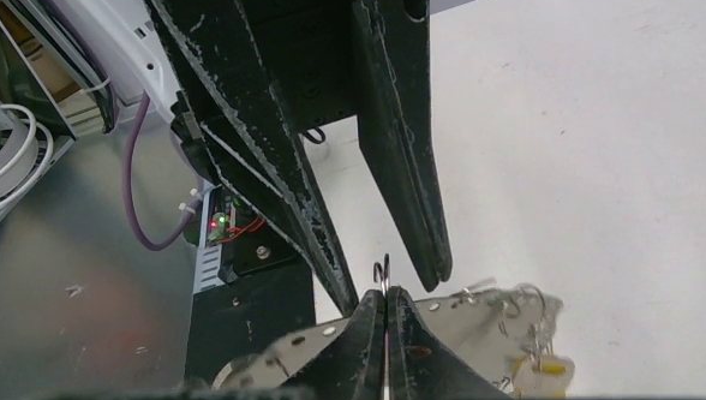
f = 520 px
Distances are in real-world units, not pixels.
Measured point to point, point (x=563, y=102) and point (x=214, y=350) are 43cm apart.
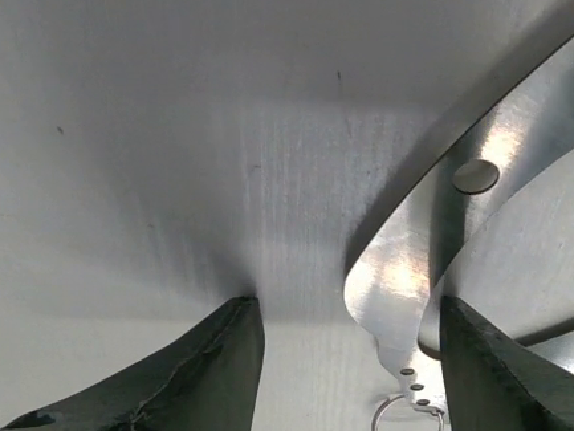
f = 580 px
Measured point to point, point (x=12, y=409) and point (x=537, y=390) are 18cm apart.
